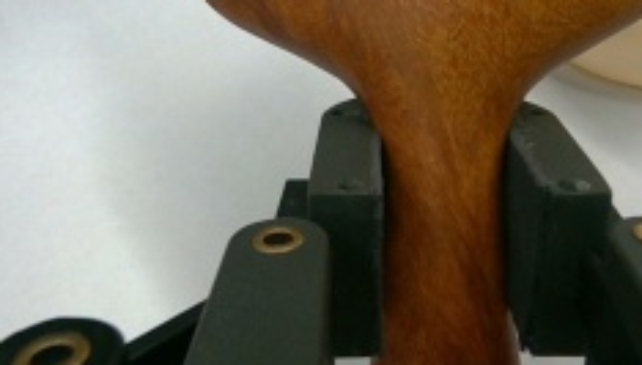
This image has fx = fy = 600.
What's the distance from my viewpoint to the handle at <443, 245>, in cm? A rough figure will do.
8cm from the camera.
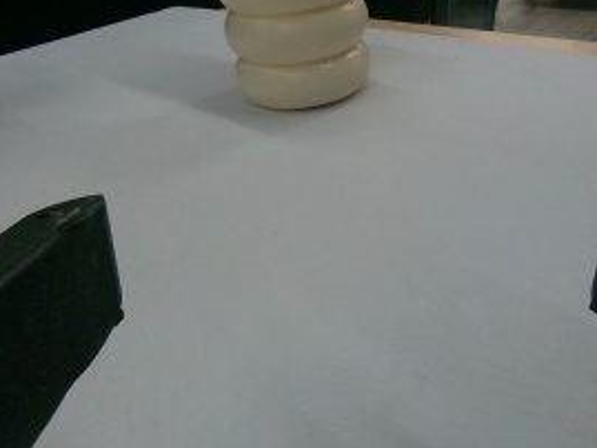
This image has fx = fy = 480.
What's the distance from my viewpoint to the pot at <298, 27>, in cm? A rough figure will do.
31cm from the camera.
